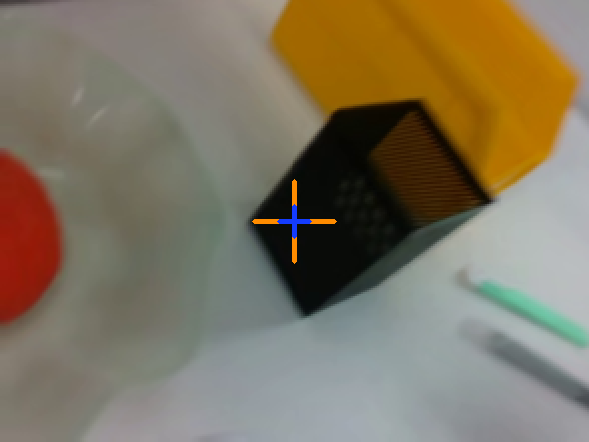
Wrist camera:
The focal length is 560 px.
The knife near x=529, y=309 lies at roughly 454mm from the camera.
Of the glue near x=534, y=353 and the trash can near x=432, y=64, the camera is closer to the trash can.
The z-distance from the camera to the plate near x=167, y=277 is 311mm.
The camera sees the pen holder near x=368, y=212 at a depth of 271mm.
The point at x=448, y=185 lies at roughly 316mm from the camera.
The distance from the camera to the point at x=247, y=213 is 370mm.
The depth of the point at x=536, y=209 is 554mm.
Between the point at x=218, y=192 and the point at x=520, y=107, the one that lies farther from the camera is the point at x=520, y=107.
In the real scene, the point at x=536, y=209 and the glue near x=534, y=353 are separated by 174mm, point to point.
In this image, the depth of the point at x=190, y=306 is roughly 312mm.
